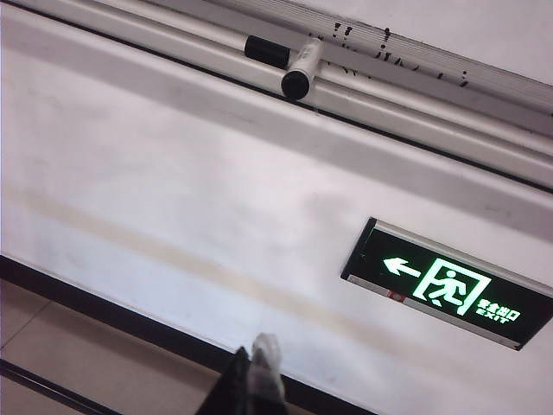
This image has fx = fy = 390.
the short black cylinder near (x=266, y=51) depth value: 11.4 inches
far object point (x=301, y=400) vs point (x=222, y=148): Point (x=301, y=400)
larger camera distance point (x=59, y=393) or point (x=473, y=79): Point (x=59, y=393)
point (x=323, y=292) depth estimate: 27.7 inches
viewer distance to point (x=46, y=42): 21.3 inches
